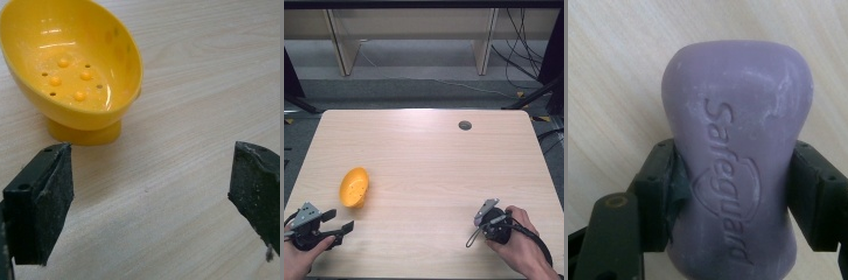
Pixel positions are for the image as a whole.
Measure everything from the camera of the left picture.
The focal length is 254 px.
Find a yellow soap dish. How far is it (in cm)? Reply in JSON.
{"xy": [71, 64], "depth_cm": 18.2}
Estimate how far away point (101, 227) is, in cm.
13.9
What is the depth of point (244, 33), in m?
0.32
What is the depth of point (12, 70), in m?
0.13
